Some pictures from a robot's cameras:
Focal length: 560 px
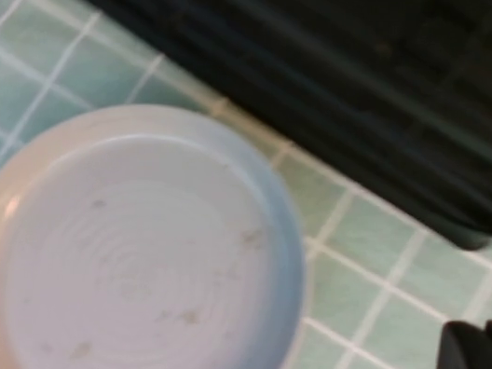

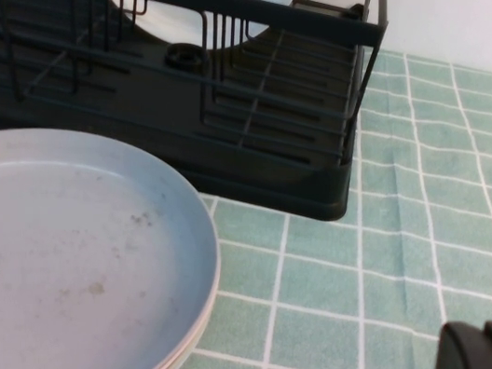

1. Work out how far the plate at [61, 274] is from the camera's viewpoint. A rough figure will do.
30 centimetres
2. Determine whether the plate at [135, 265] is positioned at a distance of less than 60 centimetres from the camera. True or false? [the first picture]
true
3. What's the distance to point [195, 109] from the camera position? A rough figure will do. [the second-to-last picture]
36 centimetres
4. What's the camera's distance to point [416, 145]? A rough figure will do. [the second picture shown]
48 centimetres
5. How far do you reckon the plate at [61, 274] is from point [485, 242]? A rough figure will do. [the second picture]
28 centimetres
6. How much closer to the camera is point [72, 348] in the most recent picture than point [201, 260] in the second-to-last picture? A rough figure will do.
7 centimetres
